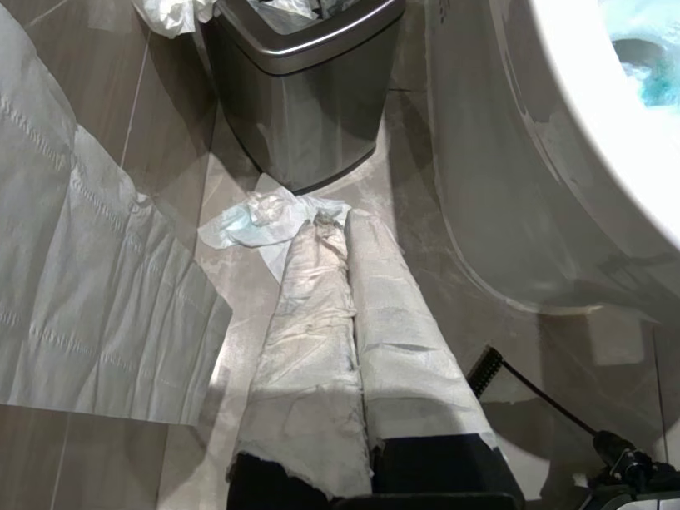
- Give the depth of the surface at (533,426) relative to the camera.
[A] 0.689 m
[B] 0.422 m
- A
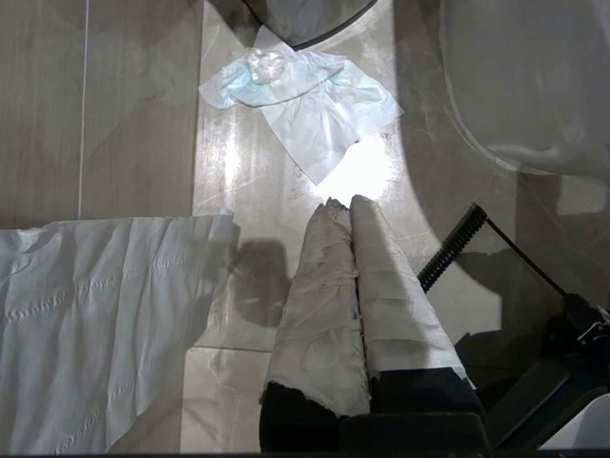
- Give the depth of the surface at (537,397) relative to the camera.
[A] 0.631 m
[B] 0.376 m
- B
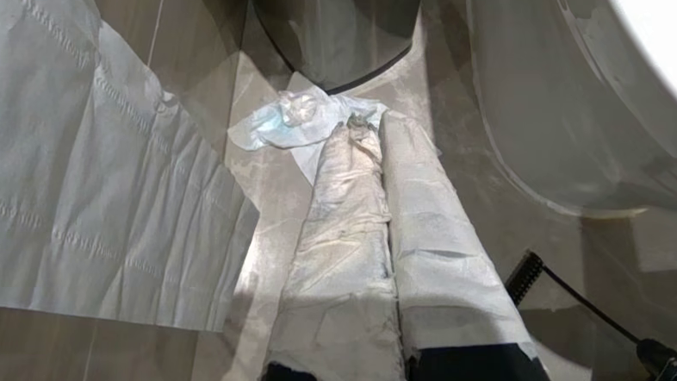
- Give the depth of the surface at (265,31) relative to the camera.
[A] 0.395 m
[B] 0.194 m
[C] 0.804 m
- C
